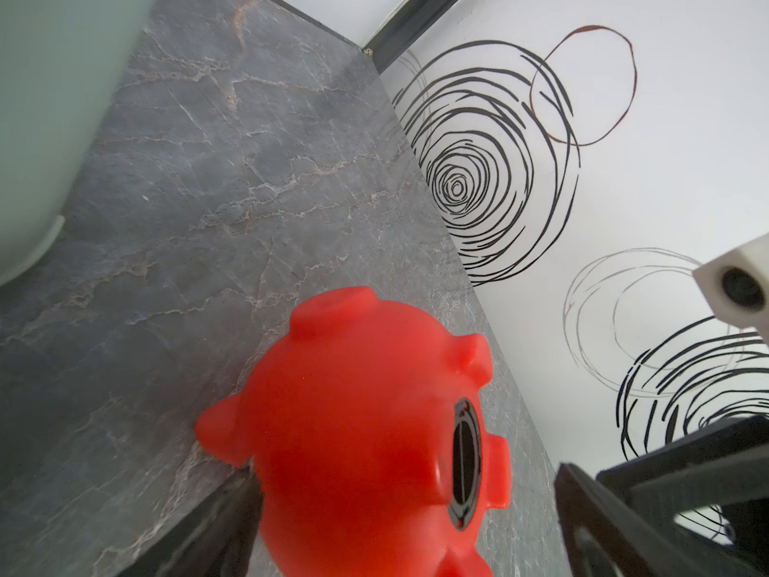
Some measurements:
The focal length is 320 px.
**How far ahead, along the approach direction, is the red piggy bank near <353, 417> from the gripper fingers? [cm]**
0.7 centimetres

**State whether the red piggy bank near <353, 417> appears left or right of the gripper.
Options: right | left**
left

